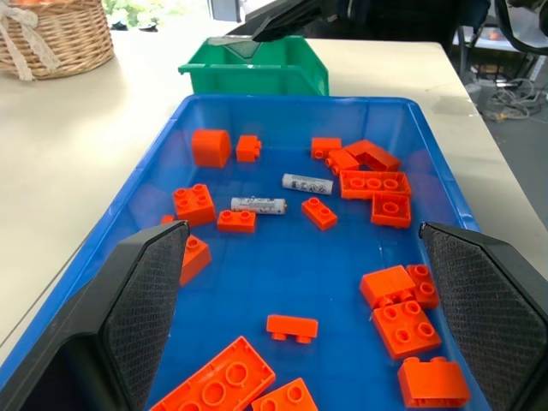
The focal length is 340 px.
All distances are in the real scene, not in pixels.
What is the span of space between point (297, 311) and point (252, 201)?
10.2 centimetres

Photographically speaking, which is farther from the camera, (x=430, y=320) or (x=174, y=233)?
(x=430, y=320)

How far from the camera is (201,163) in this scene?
34.3 centimetres

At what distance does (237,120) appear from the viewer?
35.5 centimetres

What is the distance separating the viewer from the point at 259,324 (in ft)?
0.71

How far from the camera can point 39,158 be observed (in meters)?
0.38

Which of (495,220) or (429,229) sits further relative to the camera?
(495,220)

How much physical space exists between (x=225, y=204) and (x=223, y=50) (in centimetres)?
26.6

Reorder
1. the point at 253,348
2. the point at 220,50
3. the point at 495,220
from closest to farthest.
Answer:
the point at 253,348 < the point at 495,220 < the point at 220,50

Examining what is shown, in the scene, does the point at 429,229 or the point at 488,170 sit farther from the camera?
the point at 488,170

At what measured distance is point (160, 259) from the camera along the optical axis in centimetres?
7.9

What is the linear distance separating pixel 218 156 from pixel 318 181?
4.07 inches

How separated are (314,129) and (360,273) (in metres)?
0.17

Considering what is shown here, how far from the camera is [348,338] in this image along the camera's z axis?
0.678ft

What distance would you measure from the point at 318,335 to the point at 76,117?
1.408 ft

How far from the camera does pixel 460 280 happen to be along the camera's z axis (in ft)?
0.26

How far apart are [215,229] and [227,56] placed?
296mm

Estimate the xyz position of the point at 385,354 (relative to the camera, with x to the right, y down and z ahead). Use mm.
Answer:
(68, 87, 199)

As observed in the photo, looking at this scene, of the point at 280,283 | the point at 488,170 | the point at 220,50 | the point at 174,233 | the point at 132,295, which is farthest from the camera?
the point at 220,50

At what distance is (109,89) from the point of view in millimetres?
516

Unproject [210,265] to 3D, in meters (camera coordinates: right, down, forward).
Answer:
(-0.046, 0.043, 0.253)

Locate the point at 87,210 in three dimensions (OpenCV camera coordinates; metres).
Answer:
(-0.169, 0.002, 0.308)

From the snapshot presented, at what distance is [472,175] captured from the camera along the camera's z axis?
334mm
